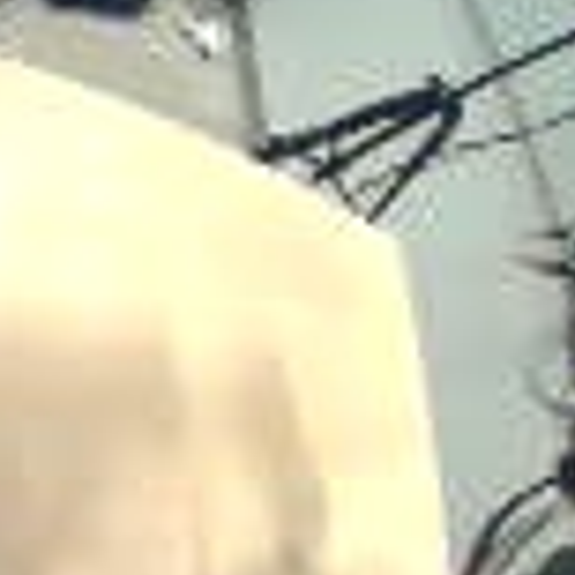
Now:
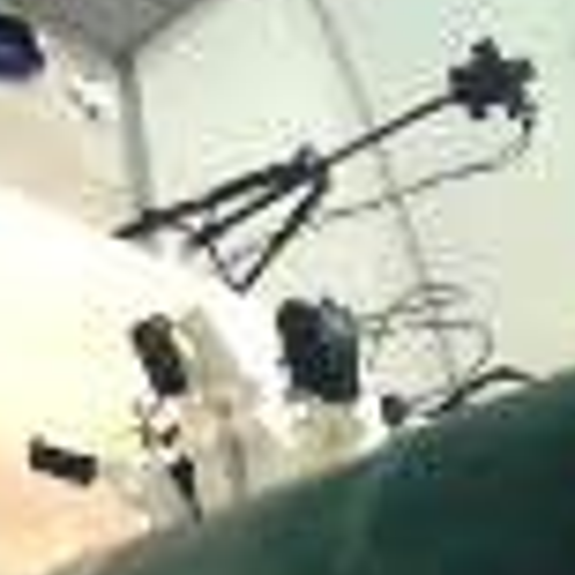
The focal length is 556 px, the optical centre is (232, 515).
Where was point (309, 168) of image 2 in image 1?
[439, 98]
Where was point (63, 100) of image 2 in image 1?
[175, 39]
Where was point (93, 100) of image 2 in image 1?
[205, 39]
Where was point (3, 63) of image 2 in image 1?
[113, 3]
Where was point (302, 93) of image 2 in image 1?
[421, 31]
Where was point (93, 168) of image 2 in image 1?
[209, 105]
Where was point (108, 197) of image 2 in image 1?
[227, 132]
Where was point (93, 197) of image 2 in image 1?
[206, 135]
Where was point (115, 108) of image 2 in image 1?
[228, 47]
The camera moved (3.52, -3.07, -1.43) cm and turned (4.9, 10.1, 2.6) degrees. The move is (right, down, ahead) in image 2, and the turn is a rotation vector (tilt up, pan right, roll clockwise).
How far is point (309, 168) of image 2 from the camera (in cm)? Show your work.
Same point in image 1: (439, 98)
Lens distortion: too large to triangulate
Depth: about 85.6 cm
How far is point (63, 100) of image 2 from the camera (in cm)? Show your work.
Same point in image 1: (175, 39)
Lens distortion: too large to triangulate
Depth: about 161.2 cm
